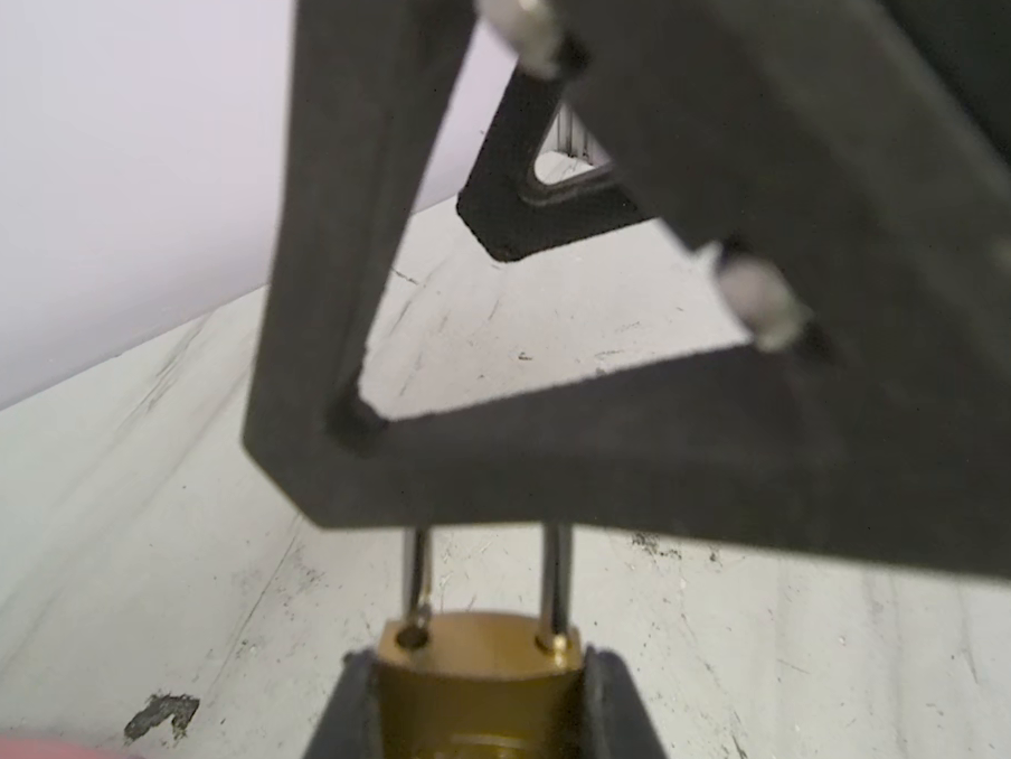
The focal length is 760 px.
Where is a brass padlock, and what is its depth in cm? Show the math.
Location: (474, 676)
Endpoints: (378, 695), (579, 689)
Size in the image = √((579 - 378)² + (695 - 689)²) = 201 px
True size ≈ 2.4 cm
Distance = focal length · true size / size in the image = 760 · 2.4 / 201 = 9.1 cm
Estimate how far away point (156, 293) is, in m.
0.60
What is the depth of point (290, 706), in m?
0.35
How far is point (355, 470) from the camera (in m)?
0.08
